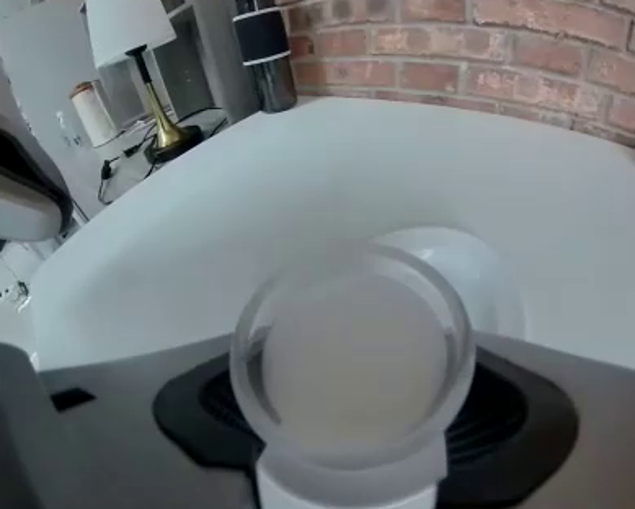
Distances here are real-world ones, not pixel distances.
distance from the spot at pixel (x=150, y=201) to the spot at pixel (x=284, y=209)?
approx 204 millimetres

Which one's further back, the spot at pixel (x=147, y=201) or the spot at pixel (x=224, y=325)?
That's the spot at pixel (x=147, y=201).

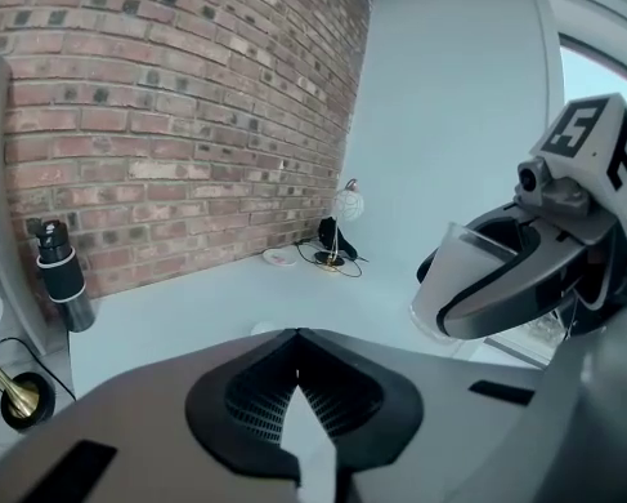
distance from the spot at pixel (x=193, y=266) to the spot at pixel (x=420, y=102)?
approx 1349 millimetres

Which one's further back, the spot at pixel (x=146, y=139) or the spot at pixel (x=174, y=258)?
That's the spot at pixel (x=174, y=258).

